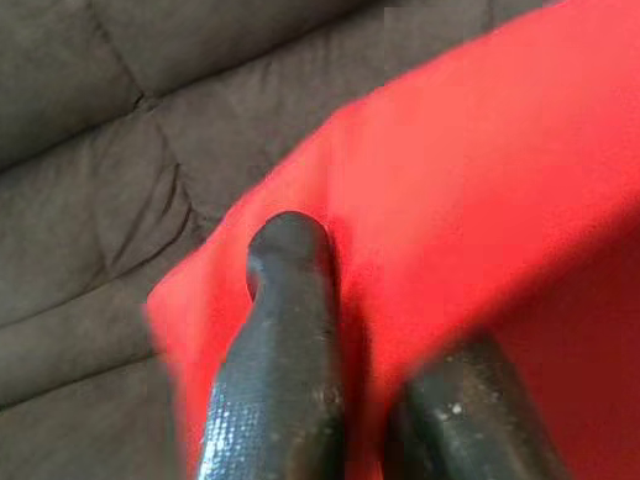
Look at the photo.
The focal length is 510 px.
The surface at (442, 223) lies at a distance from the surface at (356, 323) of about 0.7in.
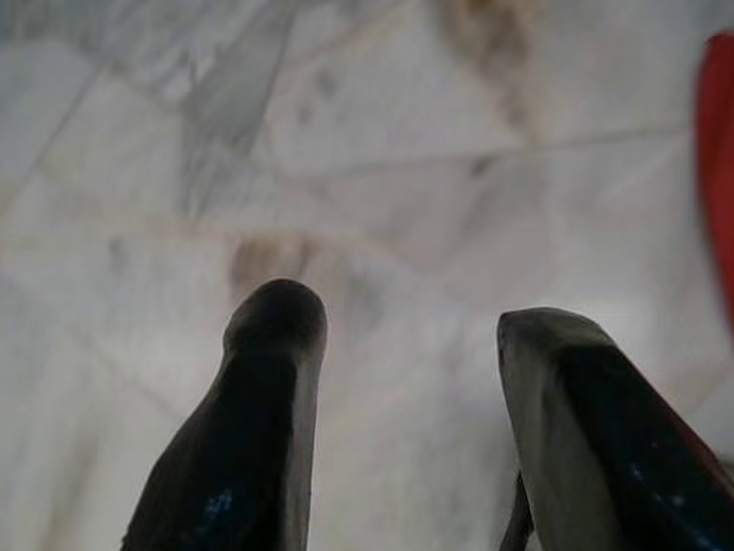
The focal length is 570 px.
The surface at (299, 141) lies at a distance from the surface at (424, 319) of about 10.8in.
